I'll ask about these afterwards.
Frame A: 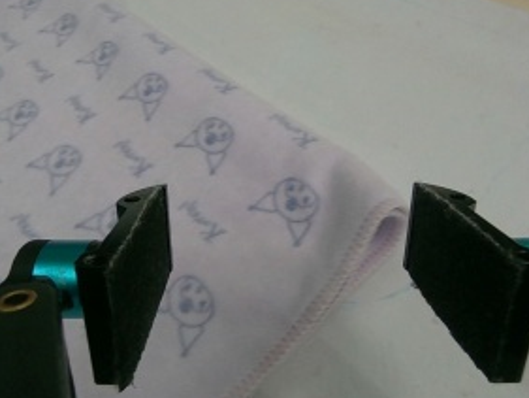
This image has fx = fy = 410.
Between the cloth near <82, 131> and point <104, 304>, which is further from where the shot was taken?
The cloth near <82, 131>.
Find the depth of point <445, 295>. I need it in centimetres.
9.0 cm.
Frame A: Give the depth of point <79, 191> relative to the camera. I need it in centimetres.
20.0 cm.
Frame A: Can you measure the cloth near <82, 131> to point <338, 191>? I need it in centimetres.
14.7 cm.
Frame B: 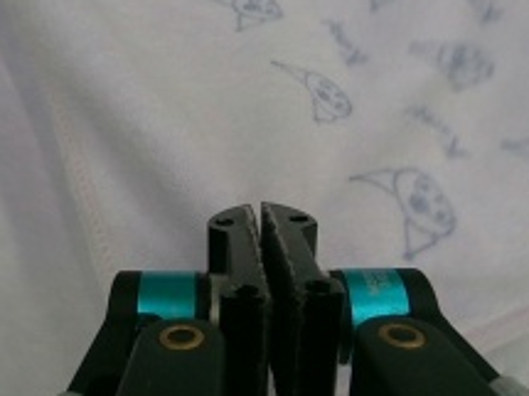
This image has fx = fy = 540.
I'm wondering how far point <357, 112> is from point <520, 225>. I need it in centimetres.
6.4 cm.
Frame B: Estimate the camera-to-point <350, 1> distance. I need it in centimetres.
22.8 cm.
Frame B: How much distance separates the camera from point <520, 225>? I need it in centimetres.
17.2 cm.
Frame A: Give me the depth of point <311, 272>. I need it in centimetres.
15.8 cm.
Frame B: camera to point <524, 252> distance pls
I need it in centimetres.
16.8 cm.
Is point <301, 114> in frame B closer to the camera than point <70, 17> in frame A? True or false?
True.
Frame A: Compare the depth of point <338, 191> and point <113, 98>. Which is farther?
Point <113, 98>.
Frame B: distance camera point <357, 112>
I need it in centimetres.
19.5 cm.
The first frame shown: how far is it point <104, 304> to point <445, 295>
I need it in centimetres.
7.0 cm.
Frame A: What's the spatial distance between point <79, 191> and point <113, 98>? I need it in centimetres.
6.4 cm.
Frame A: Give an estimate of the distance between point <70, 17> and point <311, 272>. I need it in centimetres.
26.1 cm.
